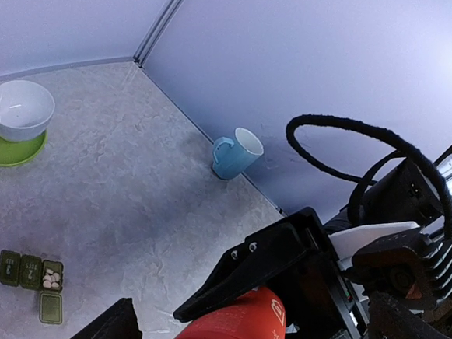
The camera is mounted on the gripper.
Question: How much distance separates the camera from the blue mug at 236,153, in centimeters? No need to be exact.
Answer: 59 cm

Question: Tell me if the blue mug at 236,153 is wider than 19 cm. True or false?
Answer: false

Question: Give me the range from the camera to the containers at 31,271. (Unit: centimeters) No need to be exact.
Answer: 24 cm

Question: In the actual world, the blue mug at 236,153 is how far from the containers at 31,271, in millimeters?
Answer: 449 mm

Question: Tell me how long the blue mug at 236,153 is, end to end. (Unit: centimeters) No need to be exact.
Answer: 12 cm

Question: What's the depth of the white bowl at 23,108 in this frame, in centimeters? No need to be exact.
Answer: 34 cm

